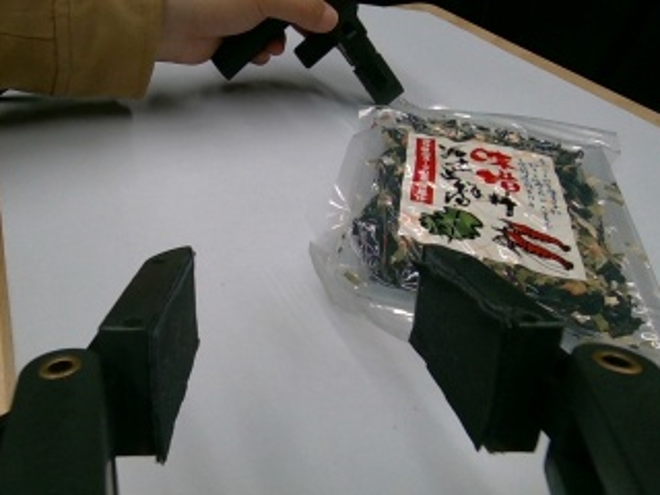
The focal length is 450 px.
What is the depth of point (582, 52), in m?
1.331
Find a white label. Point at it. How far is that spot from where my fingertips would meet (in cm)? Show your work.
Where the fingertips would meet: at (302, 273), depth ~ 11.2 cm
White label: at (481, 207), depth ~ 26.6 cm
Ahead = object depth - fingertip depth = 26.6 - 11.2 = 15.4 cm
Right of the fingertips ~ 11.9 cm
Down from the fingertips ~ -3.1 cm
Distance = sqrt(ahead**2 + right**2 + down**2) = sqrt(15.4**2 + 11.9**2 + (-3.1)**2) = 19.7 cm
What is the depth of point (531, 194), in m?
0.277
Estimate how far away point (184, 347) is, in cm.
8.8
